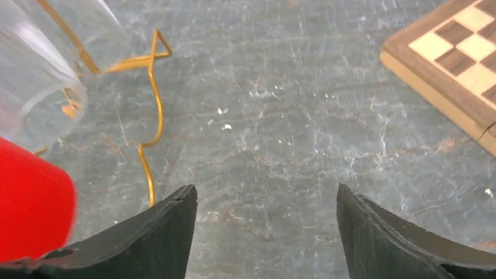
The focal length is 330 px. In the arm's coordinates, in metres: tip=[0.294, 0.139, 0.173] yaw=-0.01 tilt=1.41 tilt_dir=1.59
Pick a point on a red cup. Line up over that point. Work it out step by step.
Red cup: at (12, 193)
Where the gripper would land: (296, 265)
Gap right in the image: about -0.092 m
Gap up in the image: about -0.012 m, ignoring height (the point only appears above the landing spot because of the viewpoint)
Image right, in the arm's axes = (cos(yaw), sin(yaw)) = (cos(-0.01), sin(-0.01)) = (1.000, -0.010)
Image up, in the arm's axes = (-sin(yaw), cos(yaw)) = (0.010, 1.000)
Move = gap right * image right + gap up * image up = -0.092 * (1.000, -0.010) + (-0.012) * (0.010, 1.000) = (-0.092, -0.011) m
New position = tip + move = (0.294, 0.139) + (-0.092, -0.011) = (0.202, 0.128) m
Length of the move = sqrt((-0.092)^2 + (-0.011)^2) = 0.093 m
Lined up to begin with (within 0.02 m)? 0.093 >= 0.02, so no
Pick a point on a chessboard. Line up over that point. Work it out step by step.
Chessboard: at (481, 57)
Where the gripper would land: (296, 265)
Gap right in the image: about 0.200 m
Gap up in the image: about 0.195 m
Image right, in the arm's axes = (cos(yaw), sin(yaw)) = (cos(-0.01), sin(-0.01)) = (1.000, -0.010)
Image up, in the arm's axes = (-sin(yaw), cos(yaw)) = (0.010, 1.000)
Move = gap right * image right + gap up * image up = 0.200 * (1.000, -0.010) + 0.195 * (0.010, 1.000) = (0.202, 0.193) m
New position = tip + move = (0.294, 0.139) + (0.202, 0.193) = (0.496, 0.332) m
Length of the move = sqrt(0.202^2 + 0.193^2) = 0.279 m
Lined up to begin with (within 0.02 m)? 0.279 >= 0.02, so no
